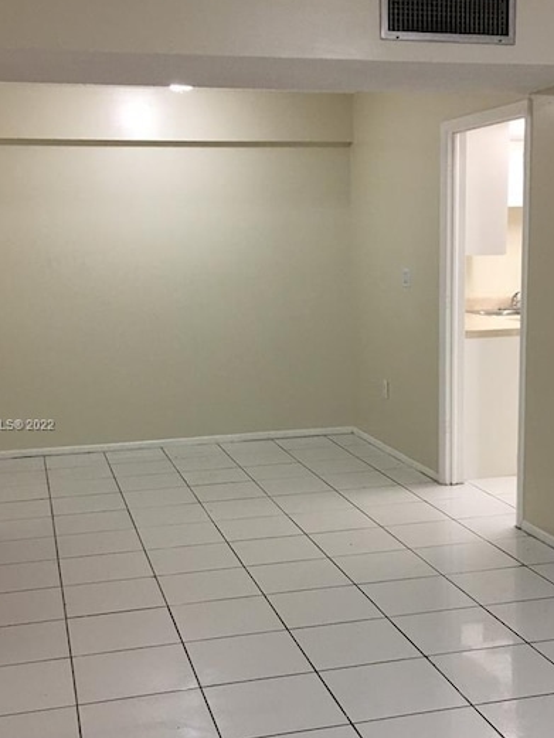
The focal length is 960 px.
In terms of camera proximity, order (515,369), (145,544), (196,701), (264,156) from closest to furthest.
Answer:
(196,701), (145,544), (515,369), (264,156)

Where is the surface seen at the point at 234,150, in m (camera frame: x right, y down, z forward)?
(-0.27, -1.41, 6.36)

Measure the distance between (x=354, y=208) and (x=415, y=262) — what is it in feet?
3.71

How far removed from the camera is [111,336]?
6.27 metres

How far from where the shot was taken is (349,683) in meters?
2.94

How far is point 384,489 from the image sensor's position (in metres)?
5.23

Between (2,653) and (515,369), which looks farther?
(515,369)

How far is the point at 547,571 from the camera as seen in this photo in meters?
3.88

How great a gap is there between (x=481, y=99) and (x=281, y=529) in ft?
7.42

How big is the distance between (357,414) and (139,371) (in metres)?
1.52

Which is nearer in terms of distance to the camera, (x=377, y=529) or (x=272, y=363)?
(x=377, y=529)

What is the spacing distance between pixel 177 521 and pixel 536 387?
184 centimetres

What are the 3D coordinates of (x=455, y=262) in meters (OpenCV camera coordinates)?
(0.93, -0.55, 5.03)

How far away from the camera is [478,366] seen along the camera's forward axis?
519cm

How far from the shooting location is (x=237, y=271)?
21.1 ft

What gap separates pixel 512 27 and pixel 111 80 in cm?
144

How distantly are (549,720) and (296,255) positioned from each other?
13.9ft

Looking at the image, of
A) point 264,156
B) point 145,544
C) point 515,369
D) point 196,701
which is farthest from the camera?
point 264,156

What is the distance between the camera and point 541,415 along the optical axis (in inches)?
166

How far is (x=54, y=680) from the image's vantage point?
10.00ft

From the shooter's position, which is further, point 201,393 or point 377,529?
point 201,393

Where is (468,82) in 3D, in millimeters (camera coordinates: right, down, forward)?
(739, -1100, 3749)

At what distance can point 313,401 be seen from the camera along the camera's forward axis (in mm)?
6650
